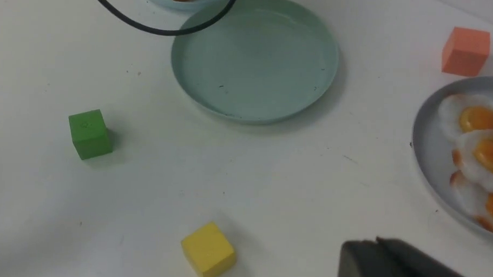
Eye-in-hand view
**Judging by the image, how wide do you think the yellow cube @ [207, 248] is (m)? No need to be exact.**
0.04 meters

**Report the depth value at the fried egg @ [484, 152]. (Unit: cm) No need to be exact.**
47 centimeters

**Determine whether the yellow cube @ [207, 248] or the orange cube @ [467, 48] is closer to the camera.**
The yellow cube

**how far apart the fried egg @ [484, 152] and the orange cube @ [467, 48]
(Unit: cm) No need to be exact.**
12 centimeters

